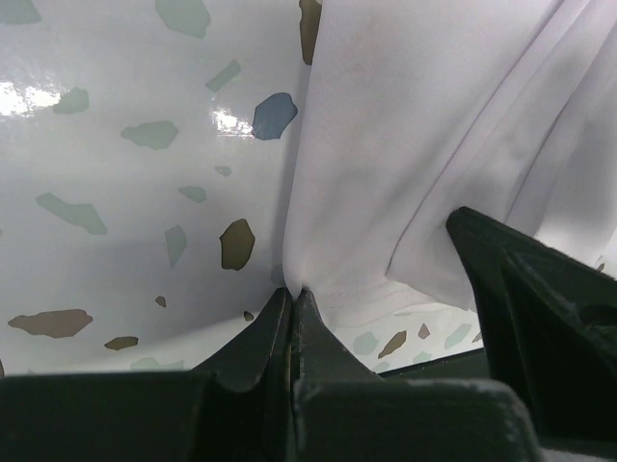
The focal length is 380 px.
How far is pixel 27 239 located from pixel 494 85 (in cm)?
16.1

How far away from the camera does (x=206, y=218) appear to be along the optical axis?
0.120 meters

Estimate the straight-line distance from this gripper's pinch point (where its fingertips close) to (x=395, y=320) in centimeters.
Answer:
6.8

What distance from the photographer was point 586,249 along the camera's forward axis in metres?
0.215

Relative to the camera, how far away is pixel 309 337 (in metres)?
0.094

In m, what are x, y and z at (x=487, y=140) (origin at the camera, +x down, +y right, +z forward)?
(-0.037, 0.069, 0.149)

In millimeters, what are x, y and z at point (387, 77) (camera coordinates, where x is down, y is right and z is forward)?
(-50, 23, 119)

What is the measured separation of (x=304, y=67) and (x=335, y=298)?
9.1cm

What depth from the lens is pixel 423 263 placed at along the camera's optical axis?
16.8cm

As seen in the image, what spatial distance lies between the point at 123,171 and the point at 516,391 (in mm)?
136

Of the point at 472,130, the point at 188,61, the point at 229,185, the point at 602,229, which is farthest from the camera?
the point at 602,229

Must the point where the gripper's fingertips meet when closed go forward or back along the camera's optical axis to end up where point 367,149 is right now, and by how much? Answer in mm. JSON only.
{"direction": "back", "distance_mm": 19}

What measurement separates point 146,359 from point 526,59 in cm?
18.0

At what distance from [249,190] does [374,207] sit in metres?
0.049

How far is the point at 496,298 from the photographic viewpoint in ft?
0.424

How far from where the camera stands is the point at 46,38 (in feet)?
0.269

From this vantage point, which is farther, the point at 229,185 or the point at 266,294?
the point at 266,294

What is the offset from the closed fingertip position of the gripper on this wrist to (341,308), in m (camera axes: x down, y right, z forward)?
(0.008, 0.020, 0.016)

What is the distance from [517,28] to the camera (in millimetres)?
130

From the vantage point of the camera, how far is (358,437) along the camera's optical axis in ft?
0.100

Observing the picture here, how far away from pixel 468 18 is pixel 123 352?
164 mm

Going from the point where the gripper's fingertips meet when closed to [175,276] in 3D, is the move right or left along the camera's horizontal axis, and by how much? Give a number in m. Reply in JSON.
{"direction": "left", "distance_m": 0.039}

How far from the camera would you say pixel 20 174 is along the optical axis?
0.306ft

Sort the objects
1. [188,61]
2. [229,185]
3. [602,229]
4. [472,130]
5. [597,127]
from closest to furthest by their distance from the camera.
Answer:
[188,61] < [229,185] < [472,130] < [597,127] < [602,229]

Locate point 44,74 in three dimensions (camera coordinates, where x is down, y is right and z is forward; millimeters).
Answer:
(-37, -62, 85)

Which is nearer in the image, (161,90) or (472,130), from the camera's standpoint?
(161,90)

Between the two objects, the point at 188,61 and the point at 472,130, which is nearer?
the point at 188,61
